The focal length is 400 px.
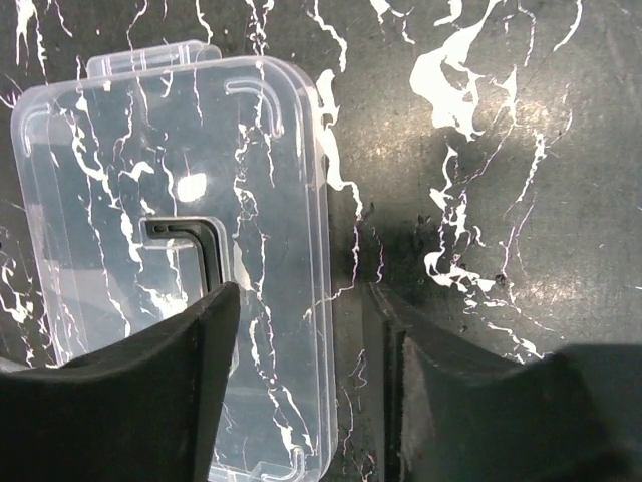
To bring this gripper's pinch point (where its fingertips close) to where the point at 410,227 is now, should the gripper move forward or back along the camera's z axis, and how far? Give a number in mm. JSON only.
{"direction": "forward", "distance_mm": 27}

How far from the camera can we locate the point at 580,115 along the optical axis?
0.148 metres

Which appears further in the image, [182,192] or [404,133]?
[182,192]

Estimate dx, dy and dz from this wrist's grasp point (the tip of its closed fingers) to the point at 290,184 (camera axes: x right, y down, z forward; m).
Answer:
(-0.007, -0.046, 0.040)

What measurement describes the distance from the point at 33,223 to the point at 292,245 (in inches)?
6.96

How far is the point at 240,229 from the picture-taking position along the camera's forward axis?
203mm

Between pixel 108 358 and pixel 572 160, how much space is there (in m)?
0.168

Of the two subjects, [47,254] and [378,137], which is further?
[47,254]

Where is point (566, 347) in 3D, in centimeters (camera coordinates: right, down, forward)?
(10.5, 4.4, 16.8)

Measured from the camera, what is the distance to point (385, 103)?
168 millimetres

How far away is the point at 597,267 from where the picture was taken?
15.8cm

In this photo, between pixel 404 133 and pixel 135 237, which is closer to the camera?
pixel 404 133

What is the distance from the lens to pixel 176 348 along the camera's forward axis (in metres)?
0.083

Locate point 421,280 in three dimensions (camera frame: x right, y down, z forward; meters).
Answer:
(0.046, 0.016, 0.180)

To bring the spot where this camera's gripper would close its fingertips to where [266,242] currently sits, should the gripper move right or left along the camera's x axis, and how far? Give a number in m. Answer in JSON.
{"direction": "left", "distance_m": 0.020}

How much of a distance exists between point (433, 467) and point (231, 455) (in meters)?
0.201

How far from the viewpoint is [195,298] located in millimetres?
222

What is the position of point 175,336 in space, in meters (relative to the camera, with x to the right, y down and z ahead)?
(-0.033, 0.021, 0.088)

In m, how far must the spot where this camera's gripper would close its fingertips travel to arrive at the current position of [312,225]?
0.049

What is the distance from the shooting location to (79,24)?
0.206 m

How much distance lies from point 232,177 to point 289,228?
0.039 m

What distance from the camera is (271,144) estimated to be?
18.8 cm

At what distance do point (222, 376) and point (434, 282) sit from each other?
0.103m

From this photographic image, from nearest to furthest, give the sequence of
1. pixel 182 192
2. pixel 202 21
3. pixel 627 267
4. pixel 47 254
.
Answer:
pixel 627 267
pixel 202 21
pixel 182 192
pixel 47 254

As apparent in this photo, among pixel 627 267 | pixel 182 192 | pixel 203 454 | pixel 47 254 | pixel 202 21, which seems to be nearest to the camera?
pixel 203 454

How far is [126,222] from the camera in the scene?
225 mm

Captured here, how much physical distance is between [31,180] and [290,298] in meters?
0.180
